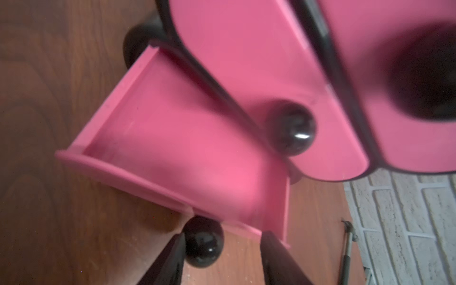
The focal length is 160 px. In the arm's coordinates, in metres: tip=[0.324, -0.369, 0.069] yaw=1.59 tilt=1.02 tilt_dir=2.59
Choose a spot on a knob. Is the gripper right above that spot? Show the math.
Knob: at (203, 242)
Where the gripper would land: (223, 234)
Offset right in the image ≈ -0.013 m
Offset up in the image ≈ -0.003 m
Image right, in the arm's axes = (cos(yaw), sin(yaw)) = (cos(1.59), sin(1.59)) = (-0.019, 1.000)
Image up, in the arm's axes = (-sin(yaw), cos(yaw)) = (-1.000, -0.019)
Move = offset right · image right + offset up · image up = -0.013 · (-0.019, 1.000) + (-0.003) · (-1.000, -0.019) = (0.003, -0.013) m
New position = tip + move = (0.324, -0.369) + (0.003, -0.013) = (0.327, -0.382) m
Length of the move = √(0.003² + (-0.013)²) = 0.013 m
Lined up (within 0.02 m)? 0.013 < 0.02, so yes
